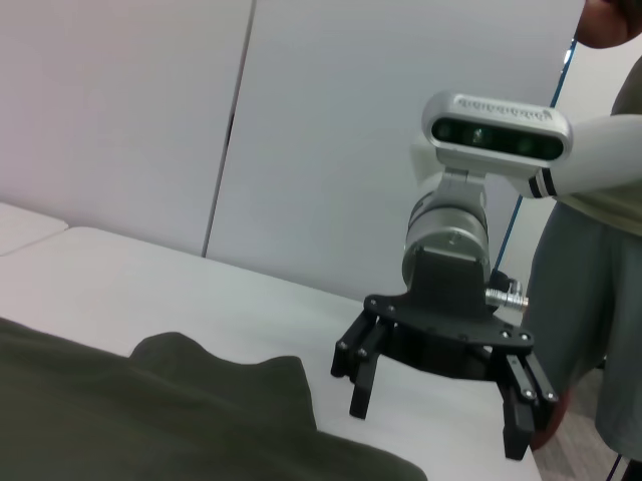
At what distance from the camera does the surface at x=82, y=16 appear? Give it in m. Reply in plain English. The z-distance from the camera to the surface at x=82, y=16 is 0.790 metres.
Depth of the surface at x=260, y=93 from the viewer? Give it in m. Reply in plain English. The range from the camera to the surface at x=260, y=93 is 0.793 metres.
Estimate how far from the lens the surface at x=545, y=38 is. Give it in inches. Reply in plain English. The range from the camera to the surface at x=545, y=38 is 29.2 inches.
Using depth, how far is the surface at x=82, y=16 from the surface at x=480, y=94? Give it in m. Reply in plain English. The surface at x=82, y=16 and the surface at x=480, y=94 sit about 0.516 metres from each other.
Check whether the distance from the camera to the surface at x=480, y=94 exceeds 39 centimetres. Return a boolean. True
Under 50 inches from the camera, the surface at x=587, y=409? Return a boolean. False
